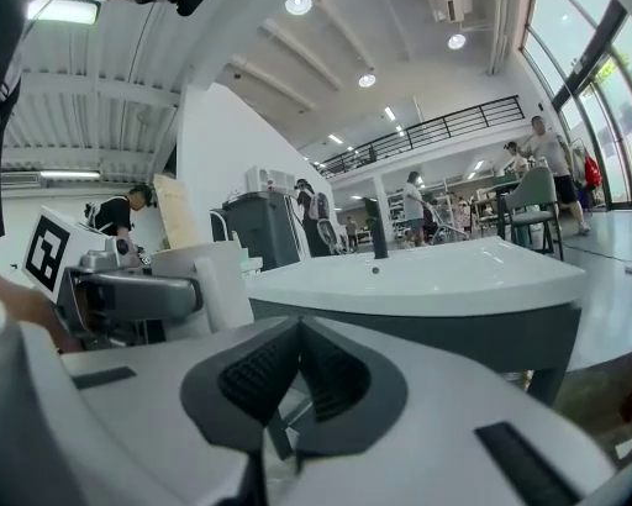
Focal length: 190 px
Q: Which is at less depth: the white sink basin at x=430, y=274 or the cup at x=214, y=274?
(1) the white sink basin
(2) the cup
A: 2
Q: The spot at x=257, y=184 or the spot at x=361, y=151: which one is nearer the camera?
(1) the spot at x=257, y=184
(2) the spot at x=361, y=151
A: 1
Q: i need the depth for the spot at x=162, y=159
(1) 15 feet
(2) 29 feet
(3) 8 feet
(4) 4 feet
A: 3
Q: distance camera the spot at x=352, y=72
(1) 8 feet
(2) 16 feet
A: 2
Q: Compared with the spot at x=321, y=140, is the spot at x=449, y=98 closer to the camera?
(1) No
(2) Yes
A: 2
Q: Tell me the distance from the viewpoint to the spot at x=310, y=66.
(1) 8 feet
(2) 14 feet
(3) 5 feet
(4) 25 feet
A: 2
